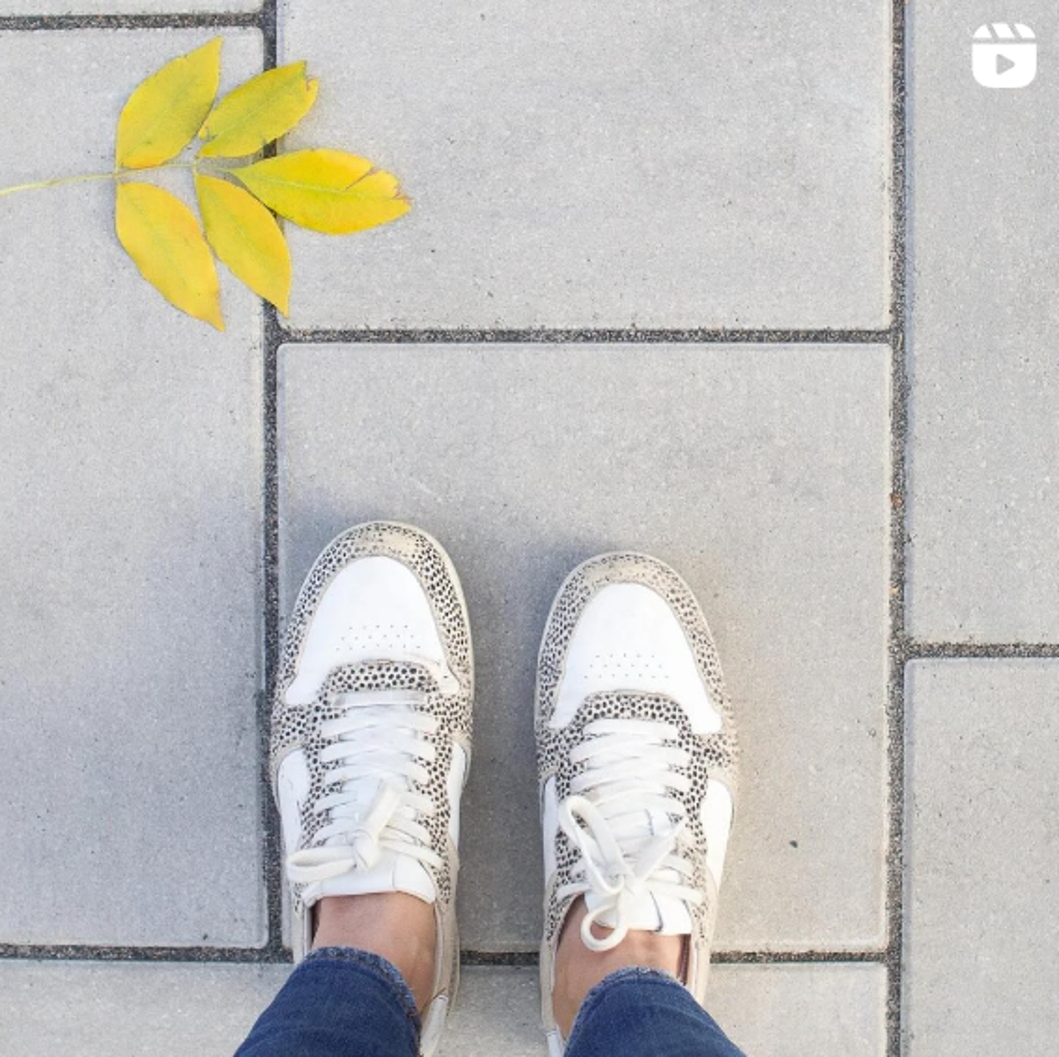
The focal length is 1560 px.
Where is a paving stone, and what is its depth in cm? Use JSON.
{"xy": [673, 495], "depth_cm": 83.2}
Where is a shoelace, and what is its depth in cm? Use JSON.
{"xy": [622, 824], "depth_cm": 81.2}
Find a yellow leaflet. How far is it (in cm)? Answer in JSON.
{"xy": [325, 191], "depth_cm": 82.5}
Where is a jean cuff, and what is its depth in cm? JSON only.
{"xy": [374, 970], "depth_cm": 75.2}
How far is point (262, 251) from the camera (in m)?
0.821
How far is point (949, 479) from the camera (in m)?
0.835
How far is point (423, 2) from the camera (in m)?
0.829
